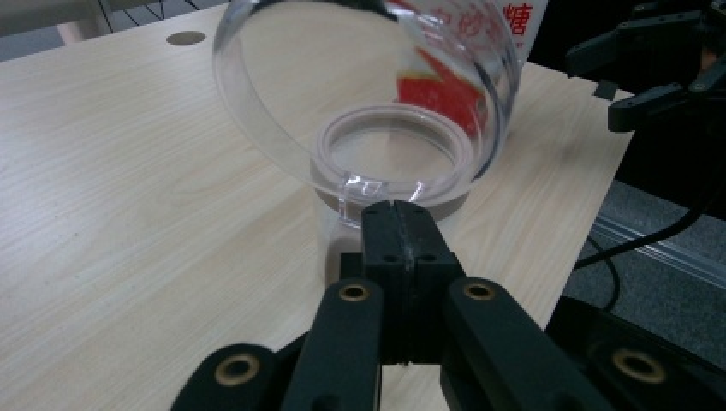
- farthest of the spot at pixel (187, 125) and the spot at pixel (696, 36): The spot at pixel (187, 125).
- the spot at pixel (161, 91) depth: 38.6 centimetres.
- range to the spot at pixel (67, 291): 21.8 centimetres.
- shallower of the spot at pixel (606, 274) and the spot at pixel (627, 129): The spot at pixel (627, 129).
- the spot at pixel (579, 137) depth value: 36.1 centimetres.
